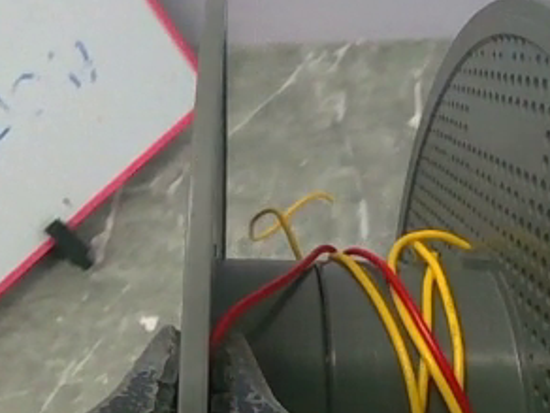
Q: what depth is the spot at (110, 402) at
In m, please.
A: The camera is separated from the spot at (110, 402) by 0.104 m.
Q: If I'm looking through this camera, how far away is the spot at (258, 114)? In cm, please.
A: The spot at (258, 114) is at a depth of 64.7 cm.
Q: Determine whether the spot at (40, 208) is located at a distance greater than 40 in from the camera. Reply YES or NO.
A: NO.
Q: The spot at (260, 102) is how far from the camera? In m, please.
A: The spot at (260, 102) lies at roughly 0.655 m from the camera.
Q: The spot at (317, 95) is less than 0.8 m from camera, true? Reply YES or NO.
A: YES.
